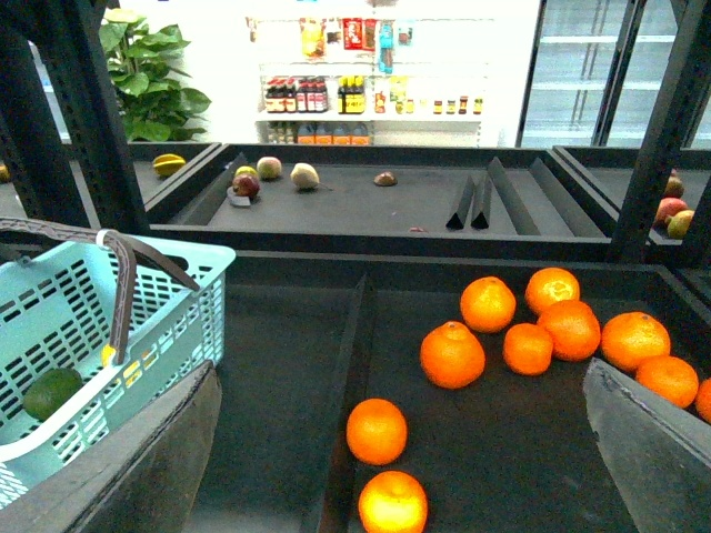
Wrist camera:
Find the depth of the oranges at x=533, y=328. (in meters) 0.690 meters.
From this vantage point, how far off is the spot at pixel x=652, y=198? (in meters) 0.823 meters.
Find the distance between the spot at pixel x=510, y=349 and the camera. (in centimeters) 68.7 centimeters.
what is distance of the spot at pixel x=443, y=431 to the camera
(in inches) 23.9 inches.
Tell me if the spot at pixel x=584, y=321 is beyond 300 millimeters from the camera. Yes.
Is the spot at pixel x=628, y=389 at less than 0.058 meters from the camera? No.
